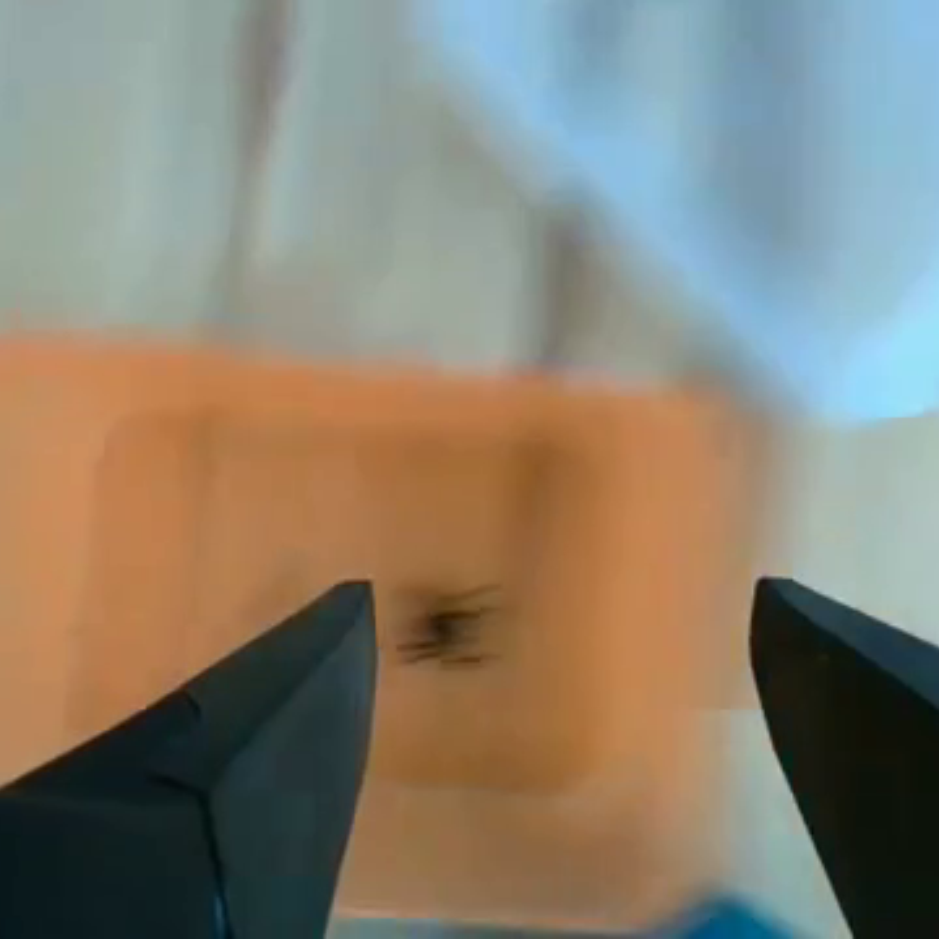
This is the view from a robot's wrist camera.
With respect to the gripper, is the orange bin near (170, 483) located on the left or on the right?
left
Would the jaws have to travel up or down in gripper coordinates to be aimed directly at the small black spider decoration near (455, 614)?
down
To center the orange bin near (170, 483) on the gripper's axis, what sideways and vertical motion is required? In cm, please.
11.3 centimeters left, 4.2 centimeters down
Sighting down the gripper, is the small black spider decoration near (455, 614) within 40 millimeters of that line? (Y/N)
N
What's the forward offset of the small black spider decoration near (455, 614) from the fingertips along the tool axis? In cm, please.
about 14.0 centimeters
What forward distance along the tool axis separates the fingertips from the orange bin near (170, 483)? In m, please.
about 0.151 meters
